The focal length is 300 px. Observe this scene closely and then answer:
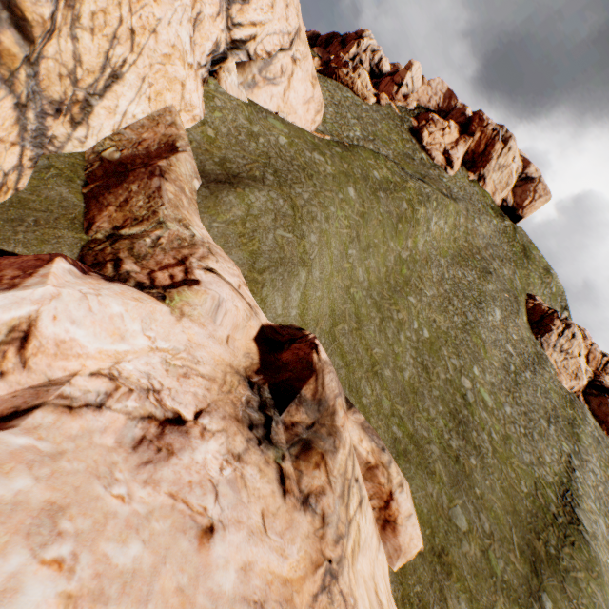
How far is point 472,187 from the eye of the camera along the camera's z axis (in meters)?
62.8

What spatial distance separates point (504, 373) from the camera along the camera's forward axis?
113ft

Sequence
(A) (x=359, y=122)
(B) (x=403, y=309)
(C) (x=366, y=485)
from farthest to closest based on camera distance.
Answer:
(A) (x=359, y=122)
(B) (x=403, y=309)
(C) (x=366, y=485)

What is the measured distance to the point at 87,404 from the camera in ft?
22.4

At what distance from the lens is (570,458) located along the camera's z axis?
100 feet

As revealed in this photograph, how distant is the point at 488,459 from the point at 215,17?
3491cm

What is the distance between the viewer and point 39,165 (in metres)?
12.6

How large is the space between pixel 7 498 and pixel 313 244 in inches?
676

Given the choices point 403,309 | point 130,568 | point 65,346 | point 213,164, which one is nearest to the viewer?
point 130,568

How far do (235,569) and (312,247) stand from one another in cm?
1587

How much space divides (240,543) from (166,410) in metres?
3.63

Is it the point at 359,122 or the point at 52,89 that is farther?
the point at 359,122

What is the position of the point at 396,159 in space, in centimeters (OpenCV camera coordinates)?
(1553, -2454, 5150)

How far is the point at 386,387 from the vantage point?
20.8 metres

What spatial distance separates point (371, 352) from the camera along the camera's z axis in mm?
21750

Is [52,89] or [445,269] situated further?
[445,269]

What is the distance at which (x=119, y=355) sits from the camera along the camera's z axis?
315 inches

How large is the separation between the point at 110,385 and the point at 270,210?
13.2 metres

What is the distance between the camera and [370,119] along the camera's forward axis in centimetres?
5406

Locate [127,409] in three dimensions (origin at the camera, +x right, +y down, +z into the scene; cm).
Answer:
(-435, 258, 747)

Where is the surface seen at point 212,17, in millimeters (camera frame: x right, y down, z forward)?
(-5433, -16974, 18016)

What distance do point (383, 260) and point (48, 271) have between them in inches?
983

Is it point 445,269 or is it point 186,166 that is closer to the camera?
point 186,166
